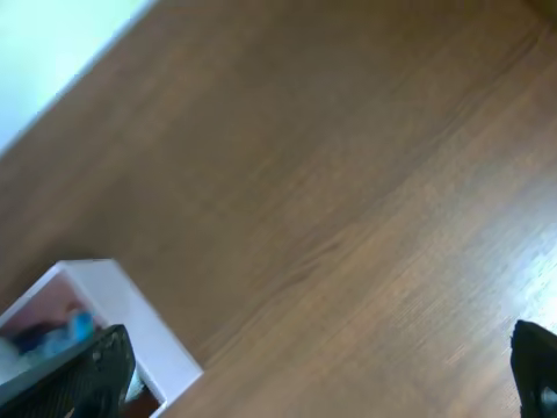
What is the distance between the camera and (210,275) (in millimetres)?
488

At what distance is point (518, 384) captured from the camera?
87mm

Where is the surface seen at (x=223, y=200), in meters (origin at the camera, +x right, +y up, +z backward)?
(-0.070, 0.011, -0.495)

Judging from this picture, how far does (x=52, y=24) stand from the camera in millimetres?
484

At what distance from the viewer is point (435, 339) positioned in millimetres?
423

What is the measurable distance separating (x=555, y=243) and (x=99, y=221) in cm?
57.4

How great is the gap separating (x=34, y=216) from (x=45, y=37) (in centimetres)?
23.6

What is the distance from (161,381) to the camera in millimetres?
403

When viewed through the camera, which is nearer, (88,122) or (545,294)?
(545,294)

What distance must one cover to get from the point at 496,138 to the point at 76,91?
571 millimetres

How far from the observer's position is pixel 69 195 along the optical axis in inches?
21.36

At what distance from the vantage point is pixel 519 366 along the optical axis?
0.281 ft

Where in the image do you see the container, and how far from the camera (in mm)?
(143, 319), 462 mm

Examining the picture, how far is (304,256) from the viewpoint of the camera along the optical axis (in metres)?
0.465

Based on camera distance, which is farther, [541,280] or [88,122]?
[88,122]

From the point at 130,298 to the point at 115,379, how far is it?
415 millimetres

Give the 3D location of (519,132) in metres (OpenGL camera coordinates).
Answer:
(0.291, 0.092, -0.428)
